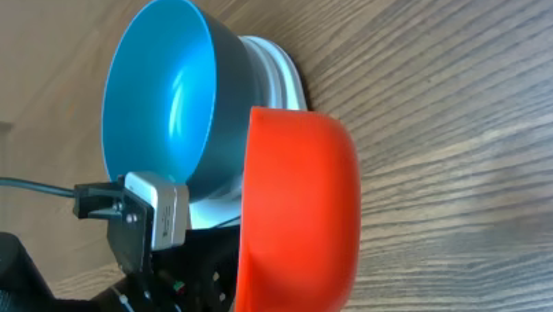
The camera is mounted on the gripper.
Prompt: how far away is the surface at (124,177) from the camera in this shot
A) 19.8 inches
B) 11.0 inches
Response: B

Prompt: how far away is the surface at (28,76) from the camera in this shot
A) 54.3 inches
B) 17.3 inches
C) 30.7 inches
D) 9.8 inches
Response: C

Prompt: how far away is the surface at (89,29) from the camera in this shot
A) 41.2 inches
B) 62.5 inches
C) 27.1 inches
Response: C

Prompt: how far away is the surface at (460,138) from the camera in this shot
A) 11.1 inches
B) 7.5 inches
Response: A

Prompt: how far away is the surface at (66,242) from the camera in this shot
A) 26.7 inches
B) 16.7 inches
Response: A

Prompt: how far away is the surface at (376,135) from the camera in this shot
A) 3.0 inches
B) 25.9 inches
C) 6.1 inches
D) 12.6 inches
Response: D

